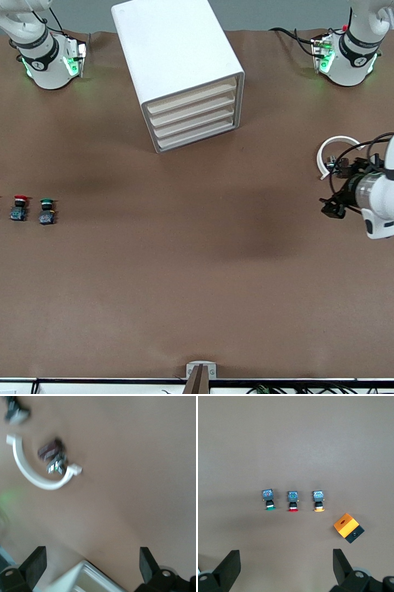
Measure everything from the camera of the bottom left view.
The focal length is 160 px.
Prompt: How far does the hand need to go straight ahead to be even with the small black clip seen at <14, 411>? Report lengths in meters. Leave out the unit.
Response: 0.180

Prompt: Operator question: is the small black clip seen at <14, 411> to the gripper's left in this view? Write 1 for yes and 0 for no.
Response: 1

